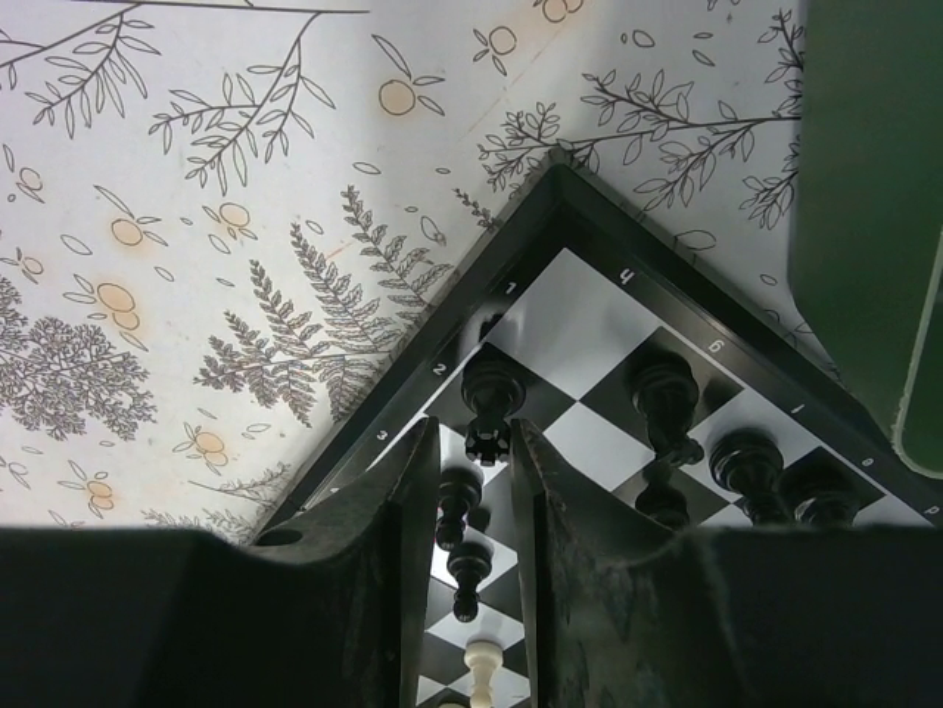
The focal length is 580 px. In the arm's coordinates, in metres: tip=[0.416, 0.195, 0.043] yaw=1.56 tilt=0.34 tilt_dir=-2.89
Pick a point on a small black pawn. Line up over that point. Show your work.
Small black pawn: pixel (469, 559)
Spot straight below the gripper: (470, 435)
Error right in the picture ≈ -0.003 m
Error up in the picture ≈ -0.065 m
Picture right, in the arm's axes = (cos(yaw), sin(yaw)) = (cos(1.56), sin(1.56)) = (0.011, 1.000)
Picture up, in the arm's axes = (-sin(yaw), cos(yaw)) = (-1.000, 0.011)
Move = error right * picture right + error up * picture up = -0.003 * (0.011, 1.000) + (-0.065) * (-1.000, 0.011) = (0.065, -0.004) m
Target = tip + move = (0.416, 0.195) + (0.065, -0.004) = (0.481, 0.191) m
Distance to move = sqrt(0.065^2 + (-0.004)^2) = 0.065 m
Lined up to begin with (within 0.02 m)? 0.065 >= 0.02, so no
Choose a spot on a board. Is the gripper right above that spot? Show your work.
Board: pixel (575, 291)
Spot straight below the gripper: (470, 435)
Error right in the picture ≈ 0.025 m
Error up in the picture ≈ 0.034 m
Picture right, in the arm's axes = (cos(yaw), sin(yaw)) = (cos(1.56), sin(1.56)) = (0.011, 1.000)
Picture up, in the arm's axes = (-sin(yaw), cos(yaw)) = (-1.000, 0.011)
Move = error right * picture right + error up * picture up = 0.025 * (0.011, 1.000) + 0.034 * (-1.000, 0.011) = (-0.034, 0.025) m
Target = tip + move = (0.416, 0.195) + (-0.034, 0.025) = (0.382, 0.220) m
Distance to move = sqrt((-0.034)^2 + 0.025^2) = 0.042 m
Lined up (within 0.02 m)? 0.042 >= 0.02, so no
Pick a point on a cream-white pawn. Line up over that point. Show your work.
Cream-white pawn: pixel (482, 655)
Spot straight below the gripper: (470, 435)
Error right in the picture ≈ 0.000 m
Error up in the picture ≈ -0.127 m
Picture right, in the arm's axes = (cos(yaw), sin(yaw)) = (cos(1.56), sin(1.56)) = (0.011, 1.000)
Picture up, in the arm's axes = (-sin(yaw), cos(yaw)) = (-1.000, 0.011)
Move = error right * picture right + error up * picture up = 0.000 * (0.011, 1.000) + (-0.127) * (-1.000, 0.011) = (0.127, -0.001) m
Target = tip + move = (0.416, 0.195) + (0.127, -0.001) = (0.543, 0.194) m
Distance to move = sqrt(0.127^2 + (-0.001)^2) = 0.127 m
Lined up to begin with (within 0.02 m)? 0.127 >= 0.02, so no
